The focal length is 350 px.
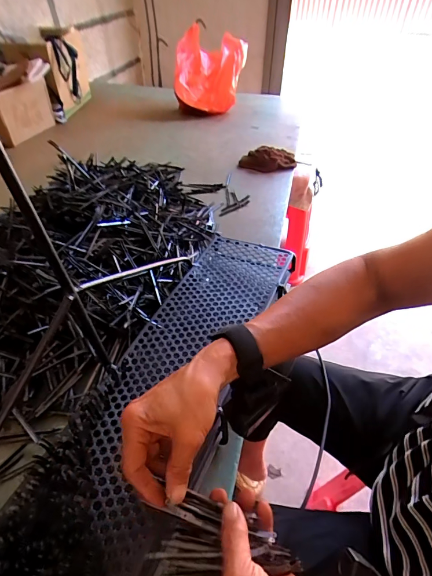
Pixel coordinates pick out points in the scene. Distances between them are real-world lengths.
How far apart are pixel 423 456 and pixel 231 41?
1.209 meters

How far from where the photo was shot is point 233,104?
1148 mm

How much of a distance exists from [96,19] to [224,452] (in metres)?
1.648

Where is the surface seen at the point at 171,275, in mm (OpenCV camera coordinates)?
(-81, -22, 623)

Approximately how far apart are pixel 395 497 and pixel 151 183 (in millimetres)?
714

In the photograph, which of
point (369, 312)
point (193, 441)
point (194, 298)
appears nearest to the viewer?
point (193, 441)

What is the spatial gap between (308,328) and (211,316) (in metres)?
0.167

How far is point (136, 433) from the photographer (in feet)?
0.909

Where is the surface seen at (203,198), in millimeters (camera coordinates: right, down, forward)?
(-30, -216, 834)

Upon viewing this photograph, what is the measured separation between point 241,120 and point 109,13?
0.809m

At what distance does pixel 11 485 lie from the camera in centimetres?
40.5

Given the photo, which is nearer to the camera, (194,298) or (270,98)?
(194,298)

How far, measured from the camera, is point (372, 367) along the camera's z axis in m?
1.187

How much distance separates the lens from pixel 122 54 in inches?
60.95

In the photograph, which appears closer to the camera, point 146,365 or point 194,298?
point 146,365

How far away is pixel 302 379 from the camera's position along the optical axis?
1.818ft

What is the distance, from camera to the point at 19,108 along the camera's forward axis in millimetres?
1012

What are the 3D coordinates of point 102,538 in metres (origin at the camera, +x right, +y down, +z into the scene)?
(-0.098, 0.217, 0.300)

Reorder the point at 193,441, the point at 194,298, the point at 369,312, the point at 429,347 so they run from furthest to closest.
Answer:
the point at 429,347 > the point at 194,298 > the point at 369,312 > the point at 193,441

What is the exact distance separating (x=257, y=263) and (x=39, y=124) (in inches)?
37.27

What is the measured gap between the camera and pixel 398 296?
1.143 feet

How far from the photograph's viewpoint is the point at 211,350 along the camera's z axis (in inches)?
12.32

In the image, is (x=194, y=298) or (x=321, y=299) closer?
(x=321, y=299)
